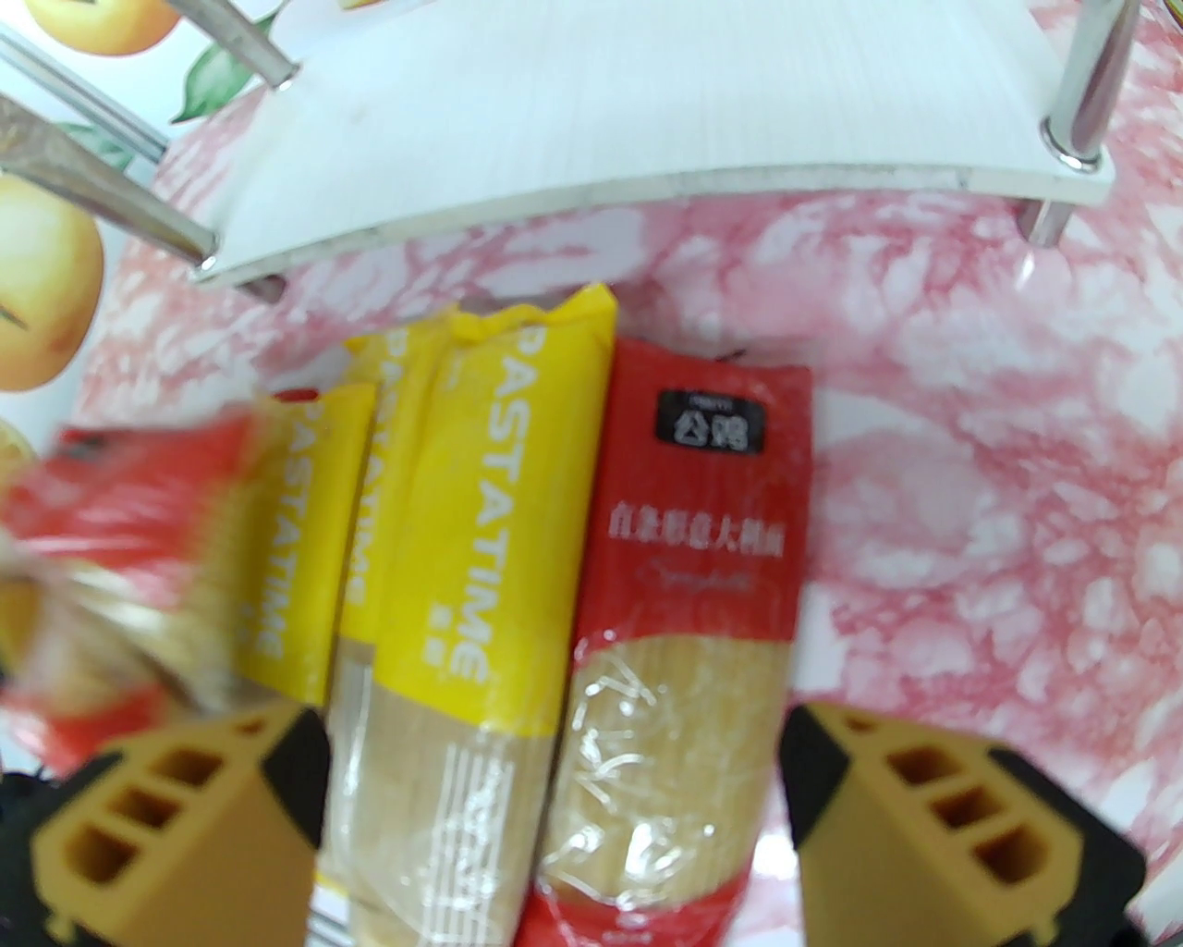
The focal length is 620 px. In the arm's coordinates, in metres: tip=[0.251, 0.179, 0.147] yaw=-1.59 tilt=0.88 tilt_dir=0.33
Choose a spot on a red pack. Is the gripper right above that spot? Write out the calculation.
Red pack: pixel (700, 508)
Spot straight below the gripper: (696, 698)
Gap right in the picture ≈ 0.005 m
Gap up in the picture ≈ 0.064 m
Picture right, in the arm's axes = (cos(yaw), sin(yaw)) = (cos(-1.59), sin(-1.59)) = (-0.019, -1.000)
Picture up, in the arm's axes = (-sin(yaw), cos(yaw)) = (1.000, -0.019)
Move = gap right × picture right + gap up × picture up = 0.005 × (-0.019, -1.000) + 0.064 × (1.000, -0.019) = (0.064, -0.006) m
Goal = tip + move = (0.251, 0.179) + (0.064, -0.006) = (0.315, 0.173) m
Distance to move = √(0.064² + (-0.006)²) = 0.064 m
Lined up (within 0.02 m)? 0.064 ≥ 0.02, so no
